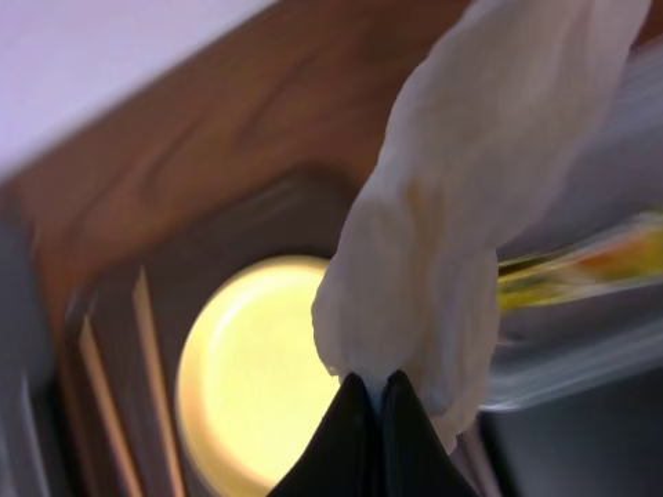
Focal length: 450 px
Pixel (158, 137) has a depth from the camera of 16.9 inches.
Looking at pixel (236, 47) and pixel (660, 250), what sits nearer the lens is pixel (660, 250).
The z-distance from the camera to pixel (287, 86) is 15.3 inches.
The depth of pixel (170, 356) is 15.4 inches.
